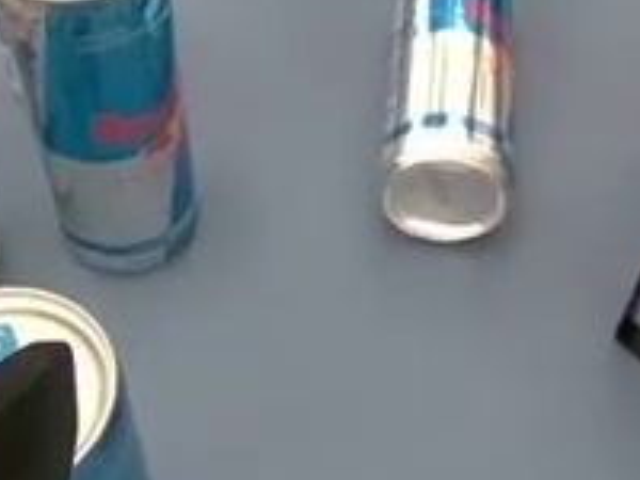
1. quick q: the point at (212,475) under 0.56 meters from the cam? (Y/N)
Y
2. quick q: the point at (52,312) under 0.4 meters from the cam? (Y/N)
Y
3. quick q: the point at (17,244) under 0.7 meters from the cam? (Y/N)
Y
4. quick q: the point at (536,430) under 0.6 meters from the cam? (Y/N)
Y
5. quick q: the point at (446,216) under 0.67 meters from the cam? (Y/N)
Y
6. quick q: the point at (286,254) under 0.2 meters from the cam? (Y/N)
N
